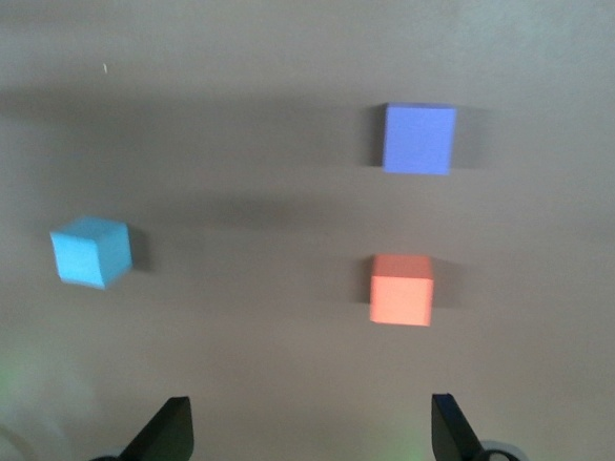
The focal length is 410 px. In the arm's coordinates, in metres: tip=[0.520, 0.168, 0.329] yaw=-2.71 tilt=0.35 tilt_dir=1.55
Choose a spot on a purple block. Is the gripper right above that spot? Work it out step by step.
Purple block: pixel (417, 138)
Where the gripper would land: (371, 186)
Gap right in the picture ≈ 0.045 m
Gap up in the picture ≈ 0.063 m
Picture right, in the arm's axes = (cos(yaw), sin(yaw)) = (cos(-2.71), sin(-2.71)) = (-0.908, -0.418)
Picture up, in the arm's axes = (-sin(yaw), cos(yaw)) = (0.418, -0.908)
Move = gap right × picture right + gap up × picture up = 0.045 × (-0.908, -0.418) + 0.063 × (0.418, -0.908) = (-0.015, -0.076) m
Goal = tip + move = (0.520, 0.168) + (-0.015, -0.076) = (0.505, 0.092) m
Distance to move = √((-0.015)² + (-0.076)²) = 0.077 m
Lined up (within 0.02 m)? 0.077 ≥ 0.02, so no
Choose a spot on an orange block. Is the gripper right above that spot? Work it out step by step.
Orange block: pixel (402, 289)
Where the gripper would land: (371, 186)
Gap right in the picture ≈ 0.039 m
Gap up in the picture ≈ -0.097 m
Picture right, in the arm's axes = (cos(yaw), sin(yaw)) = (cos(-2.71), sin(-2.71)) = (-0.908, -0.418)
Picture up, in the arm's axes = (-sin(yaw), cos(yaw)) = (0.418, -0.908)
Move = gap right × picture right + gap up × picture up = 0.039 × (-0.908, -0.418) + (-0.097) × (0.418, -0.908) = (-0.076, 0.072) m
Goal = tip + move = (0.520, 0.168) + (-0.076, 0.072) = (0.444, 0.240) m
Distance to move = √((-0.076)² + 0.072²) = 0.105 m
Lined up (within 0.02 m)? 0.105 ≥ 0.02, so no
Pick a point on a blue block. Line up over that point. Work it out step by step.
Blue block: pixel (94, 252)
Where the gripper would land: (371, 186)
Gap right in the picture ≈ -0.319 m
Gap up in the picture ≈ -0.071 m
Picture right, in the arm's axes = (cos(yaw), sin(yaw)) = (cos(-2.71), sin(-2.71)) = (-0.908, -0.418)
Picture up, in the arm's axes = (-sin(yaw), cos(yaw)) = (0.418, -0.908)
Move = gap right × picture right + gap up × picture up = -0.319 × (-0.908, -0.418) + (-0.071) × (0.418, -0.908) = (0.260, 0.198) m
Goal = tip + move = (0.520, 0.168) + (0.260, 0.198) = (0.780, 0.366) m
Distance to move = √(0.260² + 0.198²) = 0.327 m
Already lined up (within 0.02 m)? 0.327 ≥ 0.02, so no
